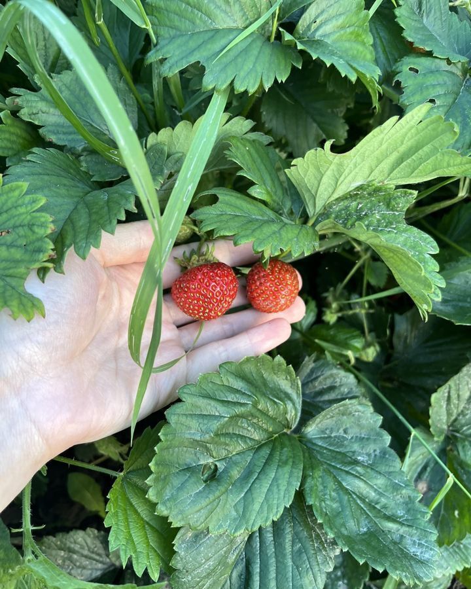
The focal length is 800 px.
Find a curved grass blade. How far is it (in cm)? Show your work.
Position in the image: (167, 239)
Edges: (131, 430), (214, 93)
Apparent span = √((214 - 131)² + (430 - 93)²) = 347 px
Actual span ≈ 15.0 cm
Distance from the camera = focal length · actual span / apparent span = 800 · 15.0 / 347 = 34.6 cm
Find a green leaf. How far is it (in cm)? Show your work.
Position in the image: (231, 449)
Edges: (191, 527), (277, 357)
Apparent span = √((277 - 191)² + (527 - 357)²) = 191 px
Actual span ≈ 9.2 cm
Distance from the camera = focal length · actual span / apparent span = 800 · 9.2 / 191 = 38.5 cm
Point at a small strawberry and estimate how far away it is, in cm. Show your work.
Position in the image: (205, 290)
Edges: (175, 303), (236, 278)
Apparent span = √((236 - 175)² + (303 - 278)²) = 66 px
Actual span ≈ 3.4 cm
Distance from the camera = focal length · actual span / apparent span = 800 · 3.4 / 66 = 41.2 cm
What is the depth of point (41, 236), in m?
0.343
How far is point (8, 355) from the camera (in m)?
0.379
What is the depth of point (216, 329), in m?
0.464
